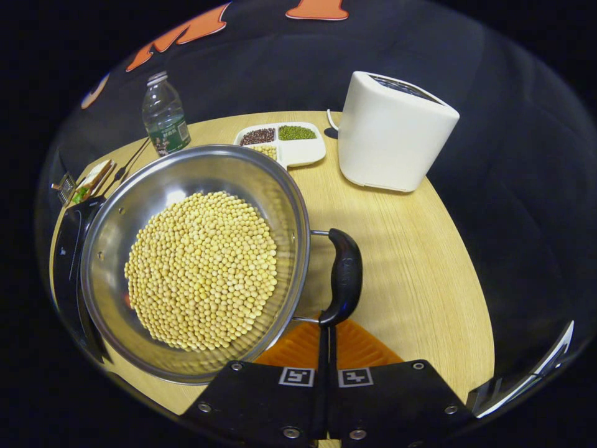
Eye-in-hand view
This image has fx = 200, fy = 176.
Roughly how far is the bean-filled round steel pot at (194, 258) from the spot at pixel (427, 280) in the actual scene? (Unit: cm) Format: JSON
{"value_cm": 27.6}
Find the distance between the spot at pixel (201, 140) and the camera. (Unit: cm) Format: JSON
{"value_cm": 41.1}
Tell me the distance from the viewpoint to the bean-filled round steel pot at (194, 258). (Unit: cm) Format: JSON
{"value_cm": 20.6}
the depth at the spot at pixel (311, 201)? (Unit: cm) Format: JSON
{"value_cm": 28.8}
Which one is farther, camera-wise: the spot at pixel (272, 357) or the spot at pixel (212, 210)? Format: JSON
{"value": "spot at pixel (212, 210)"}
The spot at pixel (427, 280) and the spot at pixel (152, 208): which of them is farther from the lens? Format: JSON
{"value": "spot at pixel (152, 208)"}
